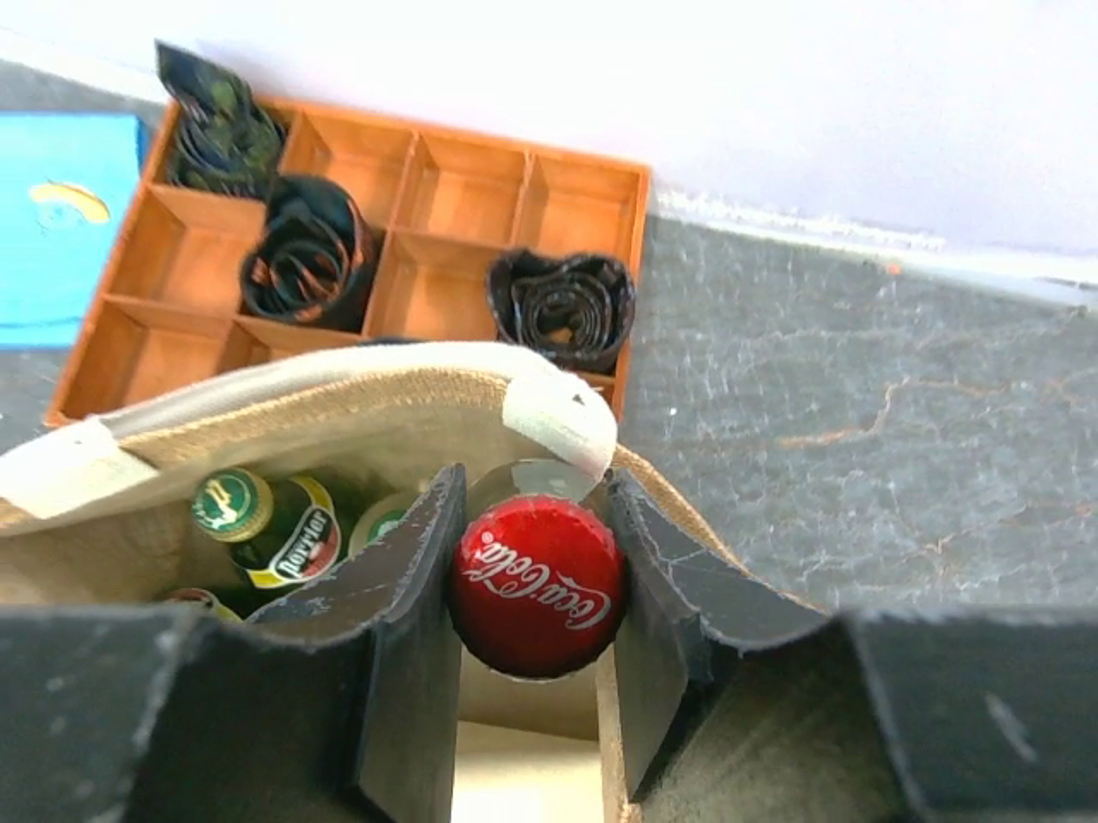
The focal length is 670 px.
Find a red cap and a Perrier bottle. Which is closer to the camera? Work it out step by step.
Red cap: pixel (539, 578), depth ≈ 10.5 cm
Perrier bottle: pixel (283, 532), depth ≈ 29.9 cm
Comparison: 10.5 < 29.9
Answer: red cap
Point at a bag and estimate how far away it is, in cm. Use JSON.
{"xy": [93, 492], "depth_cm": 21.2}
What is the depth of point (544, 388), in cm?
19.7
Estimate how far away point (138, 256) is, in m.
0.45
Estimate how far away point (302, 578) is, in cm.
32.3
